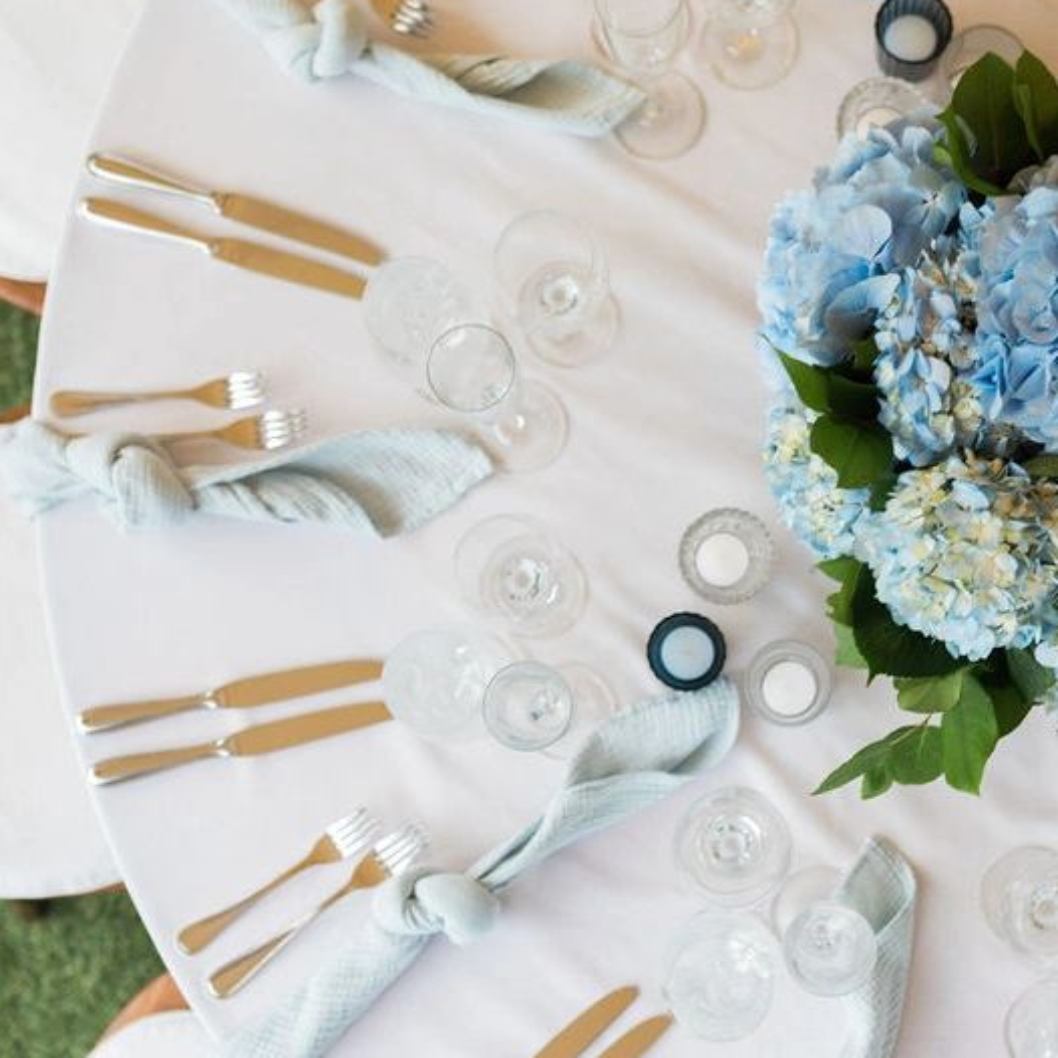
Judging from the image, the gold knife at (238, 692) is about 0.7 ft long.
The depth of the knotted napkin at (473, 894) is 4.4 ft.
